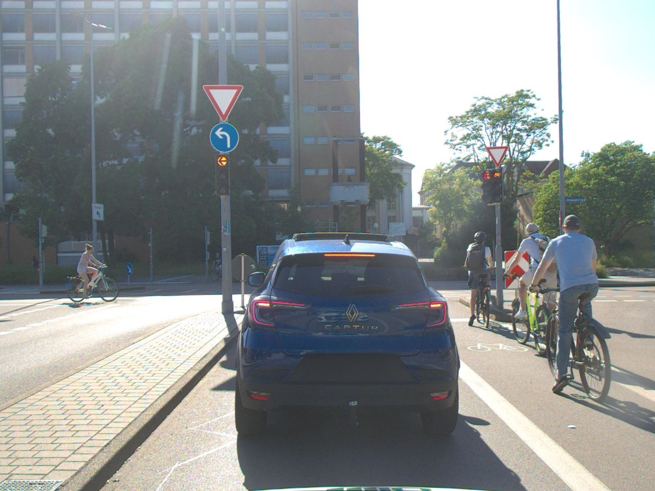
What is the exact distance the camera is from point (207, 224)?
174ft

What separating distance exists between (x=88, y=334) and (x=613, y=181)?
37.8m

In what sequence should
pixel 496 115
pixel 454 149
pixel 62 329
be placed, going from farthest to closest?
pixel 454 149
pixel 496 115
pixel 62 329

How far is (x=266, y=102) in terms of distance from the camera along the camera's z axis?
2185 inches

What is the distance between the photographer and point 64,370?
326 inches

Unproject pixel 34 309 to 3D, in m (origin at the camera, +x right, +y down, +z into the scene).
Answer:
(-7.95, 1.67, 18.14)

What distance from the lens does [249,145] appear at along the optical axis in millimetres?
55931

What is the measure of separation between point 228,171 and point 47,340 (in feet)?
142

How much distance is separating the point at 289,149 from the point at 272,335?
7596cm

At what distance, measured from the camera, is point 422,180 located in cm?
7892

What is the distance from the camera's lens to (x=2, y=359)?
9.49 m

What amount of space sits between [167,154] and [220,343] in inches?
1692

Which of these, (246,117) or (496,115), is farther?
(496,115)

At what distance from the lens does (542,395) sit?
6.78 metres

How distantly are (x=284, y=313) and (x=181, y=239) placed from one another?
53.7 meters

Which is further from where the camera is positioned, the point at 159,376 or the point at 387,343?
the point at 159,376

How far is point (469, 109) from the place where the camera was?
67029 millimetres

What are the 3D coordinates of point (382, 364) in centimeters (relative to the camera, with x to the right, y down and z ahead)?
(41, 84, 488)

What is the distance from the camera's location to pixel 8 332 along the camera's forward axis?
42.3 feet

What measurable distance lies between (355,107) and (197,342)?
2848 inches

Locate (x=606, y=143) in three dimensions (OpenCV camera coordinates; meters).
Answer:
(19.69, -6.86, 46.06)

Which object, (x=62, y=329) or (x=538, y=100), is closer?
(x=62, y=329)

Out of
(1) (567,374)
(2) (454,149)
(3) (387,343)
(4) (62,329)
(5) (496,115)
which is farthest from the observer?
(2) (454,149)
